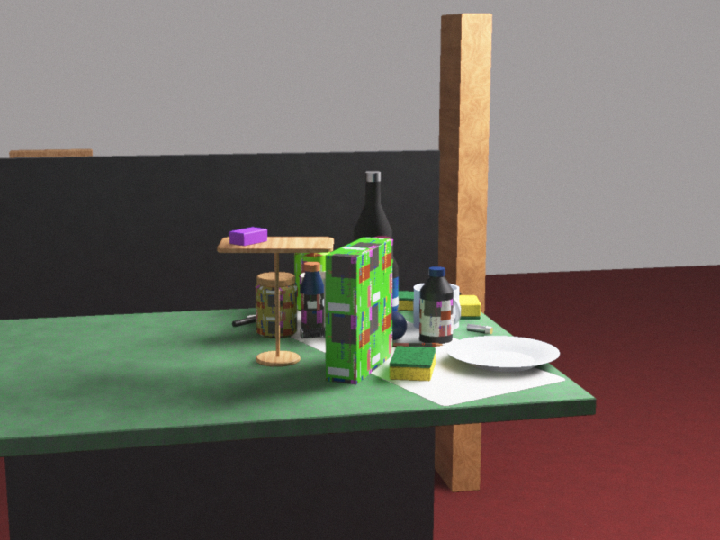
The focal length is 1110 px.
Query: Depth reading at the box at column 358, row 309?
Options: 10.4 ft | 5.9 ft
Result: 5.9 ft
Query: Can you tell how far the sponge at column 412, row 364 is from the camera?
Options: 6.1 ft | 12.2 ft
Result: 6.1 ft
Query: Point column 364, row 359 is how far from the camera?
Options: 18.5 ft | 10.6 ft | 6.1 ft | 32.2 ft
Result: 6.1 ft
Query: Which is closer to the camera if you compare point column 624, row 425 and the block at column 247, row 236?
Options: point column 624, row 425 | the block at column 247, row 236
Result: the block at column 247, row 236
